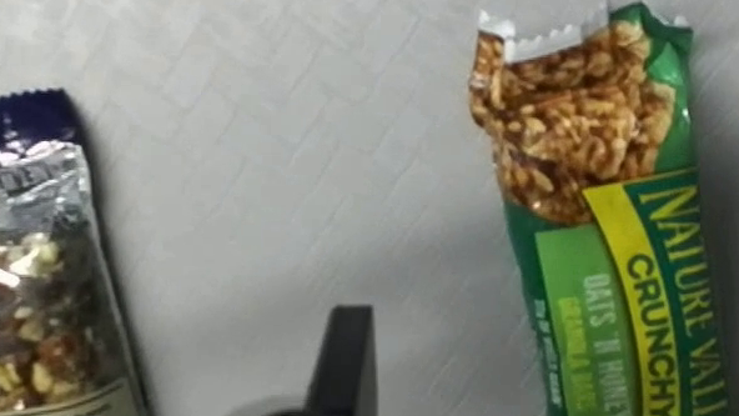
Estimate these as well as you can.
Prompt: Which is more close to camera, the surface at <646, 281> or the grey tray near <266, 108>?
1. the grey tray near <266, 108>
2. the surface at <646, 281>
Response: 2

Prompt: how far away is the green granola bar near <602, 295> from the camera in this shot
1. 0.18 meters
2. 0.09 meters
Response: 1

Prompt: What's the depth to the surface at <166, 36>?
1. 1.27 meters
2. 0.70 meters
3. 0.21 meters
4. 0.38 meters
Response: 3

